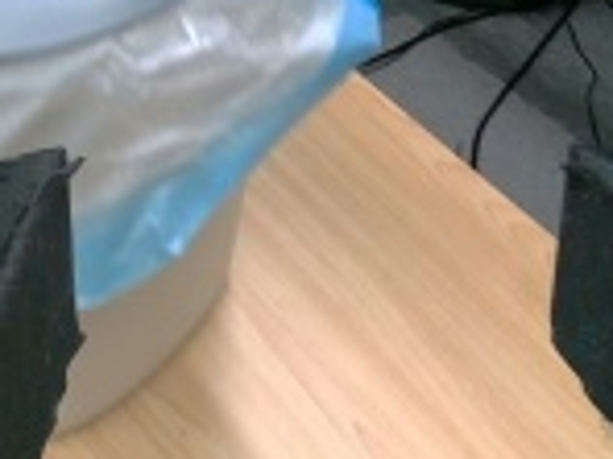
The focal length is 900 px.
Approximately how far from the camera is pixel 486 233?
0.55 metres

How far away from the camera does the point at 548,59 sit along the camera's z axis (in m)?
1.73

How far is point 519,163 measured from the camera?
1.53m

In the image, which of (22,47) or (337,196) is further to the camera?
(337,196)

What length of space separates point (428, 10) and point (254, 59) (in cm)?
158.4

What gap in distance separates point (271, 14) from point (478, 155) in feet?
4.22

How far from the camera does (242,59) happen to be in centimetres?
27.0

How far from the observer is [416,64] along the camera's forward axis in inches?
65.83

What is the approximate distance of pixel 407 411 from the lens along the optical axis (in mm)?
463

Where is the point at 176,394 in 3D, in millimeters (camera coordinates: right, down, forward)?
(-65, 81, 447)

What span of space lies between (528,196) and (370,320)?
40.96 inches

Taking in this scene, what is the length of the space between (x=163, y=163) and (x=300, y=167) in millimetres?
286

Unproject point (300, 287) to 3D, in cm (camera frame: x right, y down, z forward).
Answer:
(-0.4, 3.1, 50.1)

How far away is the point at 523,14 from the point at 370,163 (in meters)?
1.36

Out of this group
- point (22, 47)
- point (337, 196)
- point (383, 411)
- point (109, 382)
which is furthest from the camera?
point (337, 196)

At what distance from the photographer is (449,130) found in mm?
1565

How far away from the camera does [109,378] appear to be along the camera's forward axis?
408 millimetres

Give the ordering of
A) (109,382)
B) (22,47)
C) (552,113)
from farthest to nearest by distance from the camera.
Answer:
(552,113) > (109,382) > (22,47)

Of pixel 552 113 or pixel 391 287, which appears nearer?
pixel 391 287

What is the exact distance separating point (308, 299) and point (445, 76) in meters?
1.23

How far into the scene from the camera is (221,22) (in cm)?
26.4

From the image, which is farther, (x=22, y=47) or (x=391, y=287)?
(x=391, y=287)

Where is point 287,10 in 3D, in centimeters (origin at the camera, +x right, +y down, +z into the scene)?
(-0.6, -6.9, 28.0)
